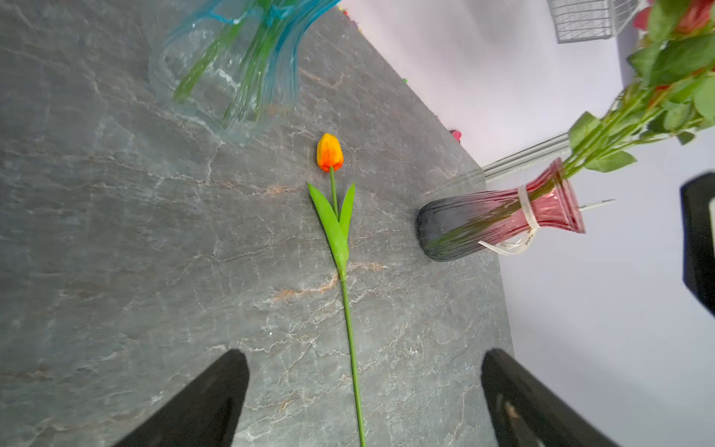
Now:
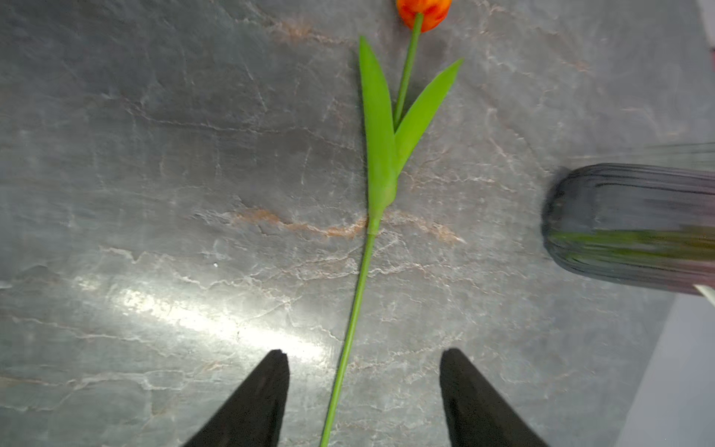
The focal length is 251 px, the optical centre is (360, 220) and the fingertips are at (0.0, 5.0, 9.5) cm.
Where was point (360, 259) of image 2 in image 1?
[342, 298]
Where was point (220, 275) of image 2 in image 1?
[274, 339]
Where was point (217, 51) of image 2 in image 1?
[244, 213]
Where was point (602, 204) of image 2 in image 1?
[440, 221]
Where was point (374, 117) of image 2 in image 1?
[326, 218]
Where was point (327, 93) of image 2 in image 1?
[299, 214]
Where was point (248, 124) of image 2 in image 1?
[267, 245]
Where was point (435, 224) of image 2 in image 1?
[370, 263]
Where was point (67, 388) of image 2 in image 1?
out of view
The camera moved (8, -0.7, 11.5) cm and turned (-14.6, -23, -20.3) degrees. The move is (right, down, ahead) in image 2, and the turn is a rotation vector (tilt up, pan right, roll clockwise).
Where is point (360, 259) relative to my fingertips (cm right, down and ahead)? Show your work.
In image 1: (342, 298)
Lens distortion: small
With the camera's turn undone = (342, 298) rotated by (14.6, 23, 20.3) degrees = (428, 241)
Disparity in x = 428 - 360 = 68 px
Pixels from centre = 428 - 360 = 68 px
Depth = (focal length × move right - pixels from centre × move ahead) / disparity = (251 × 8 - 68 × 11.5) / 68 = (2008 - 782) / 68 = 1226 / 68 = 18.0 cm
Right of the camera ≈ 0.0 cm
Down from the camera ≈ 2.6 cm
Offset = (right, down, depth) - fingertips = (0.0, 2.6, 18.0) - (0.0, 5.0, 9.5) = (0.0, -2.4, 8.5) cm
Would the fingertips close on that exact spot? no
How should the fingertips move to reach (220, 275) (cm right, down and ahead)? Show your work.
In image 1: (274, 339)
Lens distortion: small
With the camera's turn undone = (274, 339) rotated by (14.6, 23, 20.3) degrees = (358, 248)
Disparity in x = 358 - 220 = 138 px
Pixels from centre = 358 - 360 = -2 px
Depth = (focal length × move right - pixels from centre × move ahead) / disparity = (251 × 8 - (-2) × 11.5) / 138 = (2008 - (-23)) / 138 = 2031 / 138 = 14.7 cm
Right of the camera ≈ -8.2 cm
Down from the camera ≈ 3.0 cm
Offset = (right, down, depth) - fingertips = (-8.2, 3.0, 14.7) - (0.0, 5.0, 9.5) = (-8.2, -2.0, 5.2) cm
Would the fingertips close on that exact spot? no
